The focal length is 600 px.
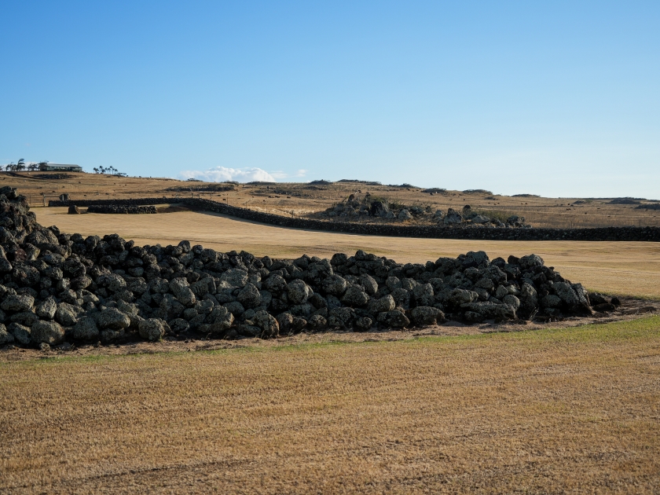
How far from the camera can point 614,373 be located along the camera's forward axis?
10.1 m

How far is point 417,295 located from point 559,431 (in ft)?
25.8

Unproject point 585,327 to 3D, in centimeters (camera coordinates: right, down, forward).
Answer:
(611, 191, 1424)

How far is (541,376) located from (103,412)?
270 inches

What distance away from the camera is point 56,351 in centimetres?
1148

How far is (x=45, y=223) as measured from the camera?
4269 centimetres

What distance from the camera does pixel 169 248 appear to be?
53.4ft

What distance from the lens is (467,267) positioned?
17109 mm

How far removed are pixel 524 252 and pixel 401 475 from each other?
105 ft

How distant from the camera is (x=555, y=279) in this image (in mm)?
16969

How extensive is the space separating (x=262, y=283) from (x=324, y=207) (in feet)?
187

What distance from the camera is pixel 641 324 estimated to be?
14141 millimetres

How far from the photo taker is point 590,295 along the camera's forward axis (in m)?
16.8

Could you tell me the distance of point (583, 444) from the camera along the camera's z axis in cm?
722

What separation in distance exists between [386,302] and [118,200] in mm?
51755

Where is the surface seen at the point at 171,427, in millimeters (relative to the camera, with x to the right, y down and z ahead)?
(-2044, 2318, 7695)

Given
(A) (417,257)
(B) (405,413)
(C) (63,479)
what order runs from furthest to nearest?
(A) (417,257) > (B) (405,413) > (C) (63,479)

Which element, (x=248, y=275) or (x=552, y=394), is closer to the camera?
(x=552, y=394)

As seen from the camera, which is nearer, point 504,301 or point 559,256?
point 504,301

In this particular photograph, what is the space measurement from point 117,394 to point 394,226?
42.4 meters

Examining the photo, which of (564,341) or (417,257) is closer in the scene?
(564,341)

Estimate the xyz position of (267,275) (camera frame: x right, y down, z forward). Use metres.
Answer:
(-1.59, 0.71, 15.14)

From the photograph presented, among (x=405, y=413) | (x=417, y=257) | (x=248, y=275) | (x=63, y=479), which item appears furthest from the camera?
(x=417, y=257)
